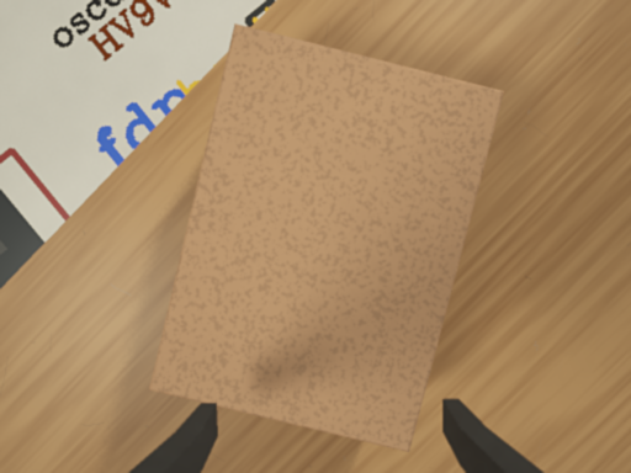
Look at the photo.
pre-approach fingertip alignment for the box seen at x=324, y=238: 1 mm to the left, 48 mm up
gripper-frame in-plane TCP move to the spot at pixel x=277, y=96: 16 mm to the left, 92 mm up
the spot at pixel x=401, y=338 horizontal side vs hand: Right
TCP to the spot at pixel x=277, y=96 along tool axis: 24 mm
the spot at pixel x=345, y=111 alignment move from the gripper's centerline: 5 mm to the right, 88 mm up
